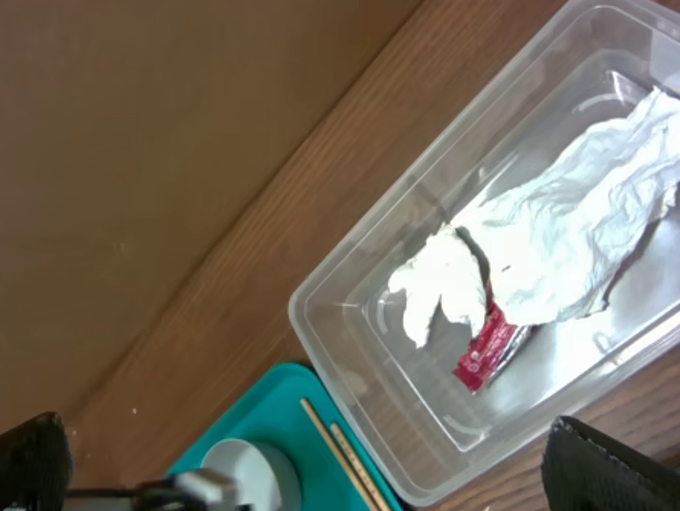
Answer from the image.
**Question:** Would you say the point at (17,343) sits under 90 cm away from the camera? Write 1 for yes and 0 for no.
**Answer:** 1

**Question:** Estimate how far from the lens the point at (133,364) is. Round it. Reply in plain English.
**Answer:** 69 cm from the camera.

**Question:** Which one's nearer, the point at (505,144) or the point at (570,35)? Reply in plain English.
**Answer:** The point at (570,35), it seems.

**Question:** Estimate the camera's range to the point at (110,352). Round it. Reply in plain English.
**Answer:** Its depth is about 68 cm.

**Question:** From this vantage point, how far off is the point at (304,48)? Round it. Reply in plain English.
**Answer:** The depth is 47 cm.

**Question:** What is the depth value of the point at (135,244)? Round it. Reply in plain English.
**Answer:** Somewhere near 54 cm.

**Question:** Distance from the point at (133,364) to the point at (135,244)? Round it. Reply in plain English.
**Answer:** 24 cm or so.

